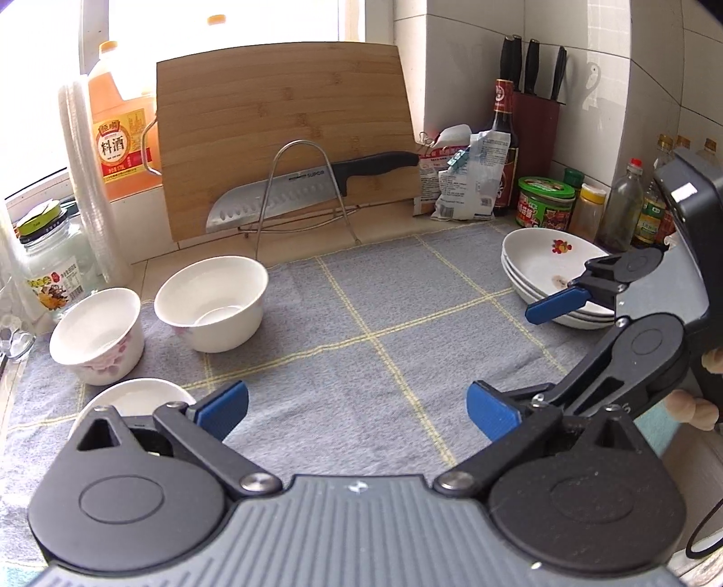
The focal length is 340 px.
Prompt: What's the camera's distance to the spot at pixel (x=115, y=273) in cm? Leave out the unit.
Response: 37.0

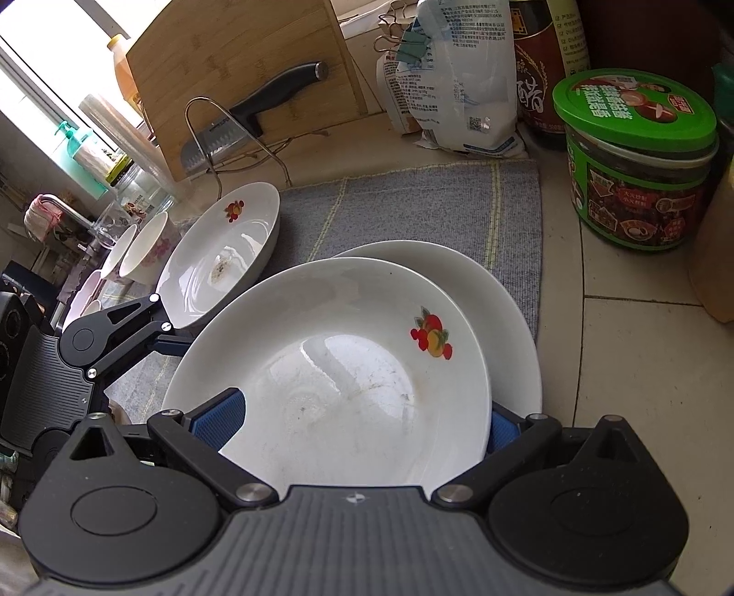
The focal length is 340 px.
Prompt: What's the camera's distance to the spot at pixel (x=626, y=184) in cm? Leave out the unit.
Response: 11.7

